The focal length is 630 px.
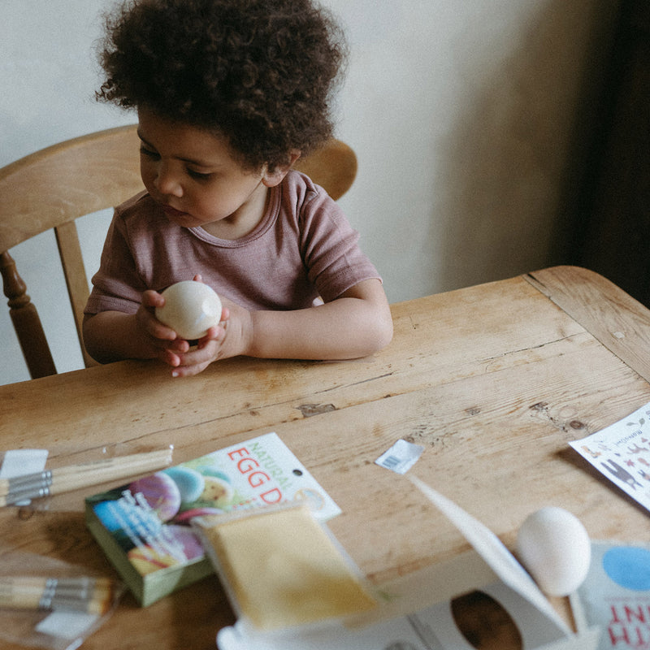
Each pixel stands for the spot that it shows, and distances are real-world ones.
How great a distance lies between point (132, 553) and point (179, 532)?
39mm

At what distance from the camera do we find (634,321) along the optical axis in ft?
2.66

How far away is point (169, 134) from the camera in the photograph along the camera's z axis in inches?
26.3

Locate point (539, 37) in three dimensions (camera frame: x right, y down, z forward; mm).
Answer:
(483, -648, 1412)

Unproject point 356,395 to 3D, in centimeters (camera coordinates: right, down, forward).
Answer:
(3, 8, 69)

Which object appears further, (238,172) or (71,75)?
(71,75)

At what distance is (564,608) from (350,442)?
0.77 feet

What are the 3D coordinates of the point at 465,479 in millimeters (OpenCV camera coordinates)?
(130, 143, 579)

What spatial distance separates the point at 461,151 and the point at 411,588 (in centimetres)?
122

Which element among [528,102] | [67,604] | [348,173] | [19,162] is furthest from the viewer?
[528,102]

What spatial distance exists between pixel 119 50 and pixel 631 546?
0.71 metres

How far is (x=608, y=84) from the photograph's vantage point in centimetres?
154

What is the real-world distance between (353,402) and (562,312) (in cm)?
35

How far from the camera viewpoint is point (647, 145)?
1.43 m

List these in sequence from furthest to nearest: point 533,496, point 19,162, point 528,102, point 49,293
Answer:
point 528,102
point 49,293
point 19,162
point 533,496

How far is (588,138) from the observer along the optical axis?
162 centimetres

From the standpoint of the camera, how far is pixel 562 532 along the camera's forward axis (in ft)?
1.57

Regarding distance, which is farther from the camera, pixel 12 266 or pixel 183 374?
pixel 12 266

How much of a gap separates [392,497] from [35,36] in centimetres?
94

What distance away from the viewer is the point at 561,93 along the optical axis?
152 centimetres

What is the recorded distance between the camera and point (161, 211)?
83 centimetres

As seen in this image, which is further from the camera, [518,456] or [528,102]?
[528,102]

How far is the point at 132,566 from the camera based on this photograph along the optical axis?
46cm
